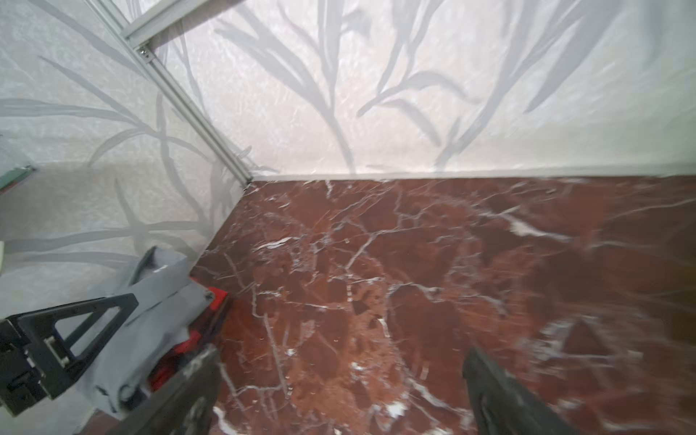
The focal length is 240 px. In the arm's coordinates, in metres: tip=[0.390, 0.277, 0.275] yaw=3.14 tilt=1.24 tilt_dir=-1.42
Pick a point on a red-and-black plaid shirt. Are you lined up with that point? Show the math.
Red-and-black plaid shirt: pixel (196, 337)
Where the gripper would land if it went straight down: (431, 422)
Gap right in the picture ~ -0.358 m
Gap up in the picture ~ 0.118 m
Picture right, in the arm's axes = (cos(yaw), sin(yaw)) = (cos(3.14), sin(3.14)) = (-1.000, 0.002)
Picture up, in the arm's axes = (-sin(yaw), cos(yaw)) = (-0.002, -1.000)
Move = gap right * picture right + gap up * picture up = -0.358 * (-1.000, 0.002) + 0.118 * (-0.002, -1.000) = (0.358, -0.119) m
New position = tip + move = (0.390, 0.277) + (0.358, -0.119) = (0.748, 0.158) m
Distance to move = sqrt(0.358**2 + (-0.119)**2) = 0.377 m
Lined up (within 0.02 m)? 0.377 >= 0.02, so no
